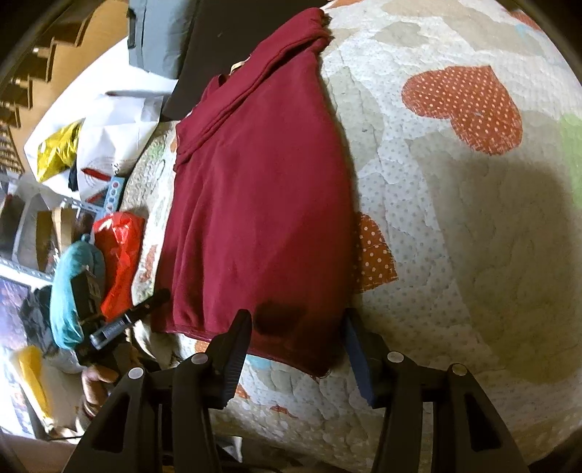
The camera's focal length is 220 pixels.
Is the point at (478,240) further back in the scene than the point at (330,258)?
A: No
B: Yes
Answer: A: No
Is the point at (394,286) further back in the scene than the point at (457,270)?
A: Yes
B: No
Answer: A: Yes
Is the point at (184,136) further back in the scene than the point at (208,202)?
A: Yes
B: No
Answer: A: Yes
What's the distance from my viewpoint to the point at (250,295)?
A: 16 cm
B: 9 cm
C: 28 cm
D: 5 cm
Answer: A: 16 cm
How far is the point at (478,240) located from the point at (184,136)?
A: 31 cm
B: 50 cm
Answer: B: 50 cm
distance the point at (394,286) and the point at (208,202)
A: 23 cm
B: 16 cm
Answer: A: 23 cm
